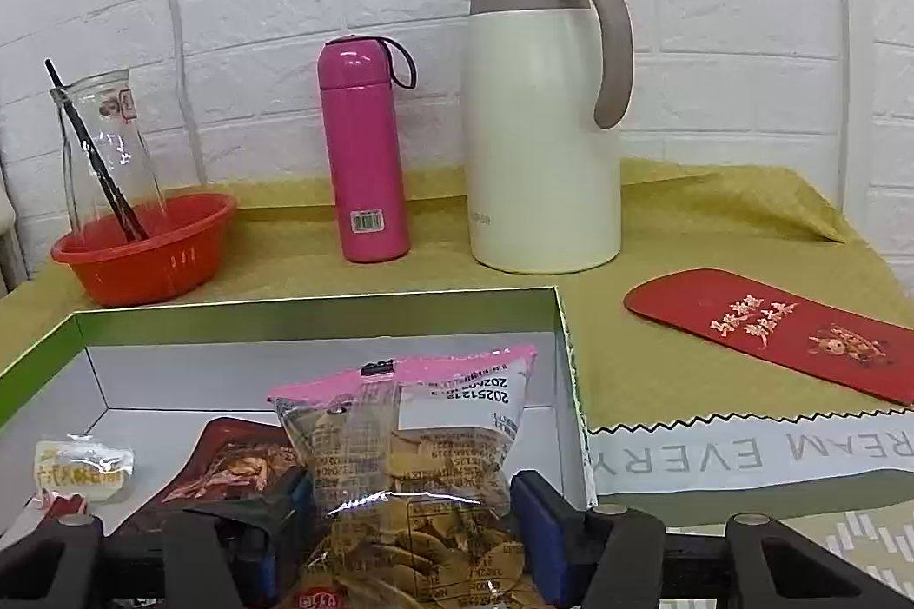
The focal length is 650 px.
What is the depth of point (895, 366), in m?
0.308
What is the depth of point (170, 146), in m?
0.644
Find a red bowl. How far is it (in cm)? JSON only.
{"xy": [149, 271], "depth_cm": 51.9}
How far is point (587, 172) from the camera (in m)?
0.476
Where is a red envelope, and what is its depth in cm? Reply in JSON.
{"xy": [888, 361], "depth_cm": 31.4}
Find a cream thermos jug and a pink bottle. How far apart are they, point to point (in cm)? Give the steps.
Cream thermos jug: at (550, 67), depth ≈ 44.8 cm
Pink bottle: at (357, 79), depth ≈ 51.6 cm
Difference in the image plane ≈ 14.9 cm
Depth difference = 51.6 - 44.8 = 6.8 cm
Total distance = √(difference in the image plane² + depth difference²) = √(14.9² + 6.8²) = 16.4 cm
